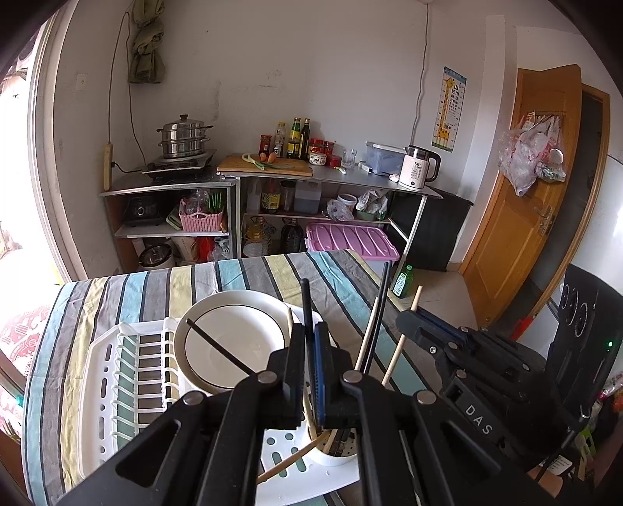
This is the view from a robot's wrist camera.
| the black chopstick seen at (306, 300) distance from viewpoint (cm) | 14.0 |
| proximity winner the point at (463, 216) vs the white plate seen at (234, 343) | white plate seen at (234, 343) |
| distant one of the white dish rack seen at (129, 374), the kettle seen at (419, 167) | kettle |
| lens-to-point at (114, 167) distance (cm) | 87.9 |
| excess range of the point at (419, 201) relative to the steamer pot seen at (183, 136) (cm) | 44.0 |
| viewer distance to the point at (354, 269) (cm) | 52.9 |
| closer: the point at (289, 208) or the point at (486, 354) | point at (486, 354) |
